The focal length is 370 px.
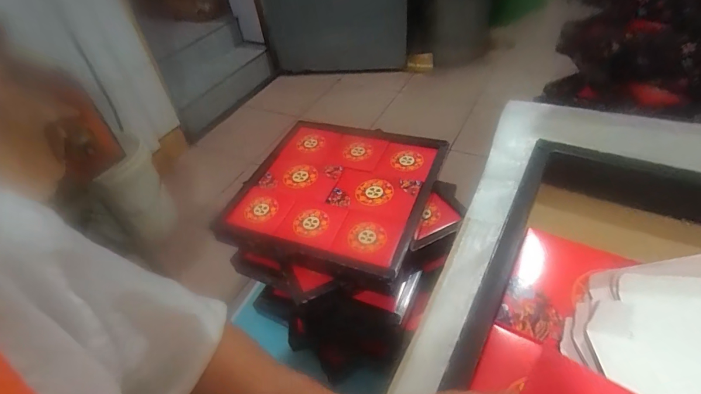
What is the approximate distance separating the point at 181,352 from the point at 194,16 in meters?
2.654

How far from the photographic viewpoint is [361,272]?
70.4cm

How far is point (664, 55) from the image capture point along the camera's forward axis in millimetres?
742

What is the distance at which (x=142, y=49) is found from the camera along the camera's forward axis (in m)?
1.625

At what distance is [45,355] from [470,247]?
43.4 centimetres

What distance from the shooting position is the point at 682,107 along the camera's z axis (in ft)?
2.414

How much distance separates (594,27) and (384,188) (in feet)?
1.953

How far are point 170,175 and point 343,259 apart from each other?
1261 mm

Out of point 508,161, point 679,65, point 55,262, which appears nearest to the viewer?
point 55,262

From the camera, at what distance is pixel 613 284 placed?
337 millimetres

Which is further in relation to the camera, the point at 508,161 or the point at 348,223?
the point at 348,223

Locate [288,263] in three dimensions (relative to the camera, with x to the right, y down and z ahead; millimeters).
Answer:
(-130, 138, 772)

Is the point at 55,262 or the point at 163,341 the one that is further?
the point at 163,341

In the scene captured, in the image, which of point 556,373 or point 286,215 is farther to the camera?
point 286,215

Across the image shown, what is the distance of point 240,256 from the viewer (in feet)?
2.883

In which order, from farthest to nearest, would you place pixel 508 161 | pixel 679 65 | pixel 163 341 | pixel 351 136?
pixel 351 136
pixel 679 65
pixel 508 161
pixel 163 341

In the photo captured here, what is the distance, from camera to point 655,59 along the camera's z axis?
756 millimetres

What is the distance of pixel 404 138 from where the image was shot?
102.3 cm

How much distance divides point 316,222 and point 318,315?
0.213 meters

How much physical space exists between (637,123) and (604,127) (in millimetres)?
49

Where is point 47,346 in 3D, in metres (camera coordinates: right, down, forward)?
(-0.123, 0.061, 0.146)

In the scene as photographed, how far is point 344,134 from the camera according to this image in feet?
3.578

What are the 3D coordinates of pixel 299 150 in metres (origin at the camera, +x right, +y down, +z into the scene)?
(-0.138, -0.124, 0.998)
